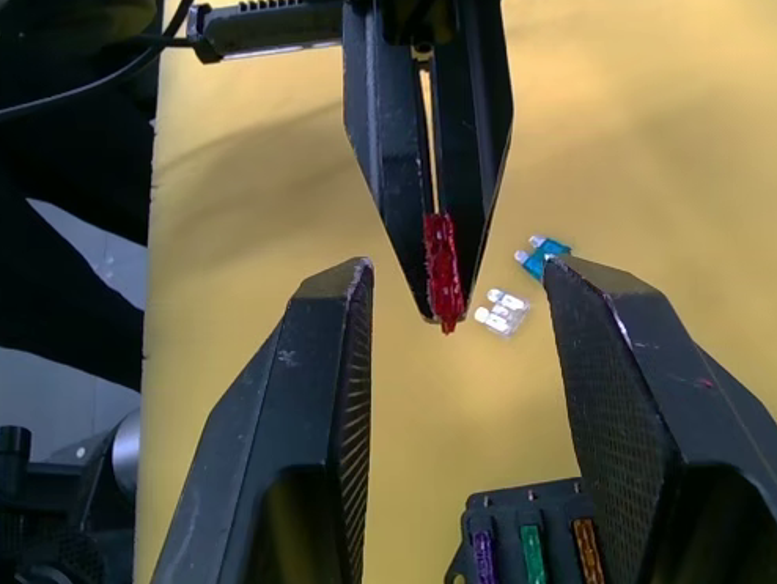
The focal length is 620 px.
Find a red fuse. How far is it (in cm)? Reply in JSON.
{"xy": [441, 247], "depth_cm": 10.2}
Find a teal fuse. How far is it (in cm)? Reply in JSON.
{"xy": [527, 532], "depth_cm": 17.4}
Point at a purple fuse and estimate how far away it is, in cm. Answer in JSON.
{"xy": [483, 539], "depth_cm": 17.7}
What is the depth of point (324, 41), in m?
0.17
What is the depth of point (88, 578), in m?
0.32
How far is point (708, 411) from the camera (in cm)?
6.2
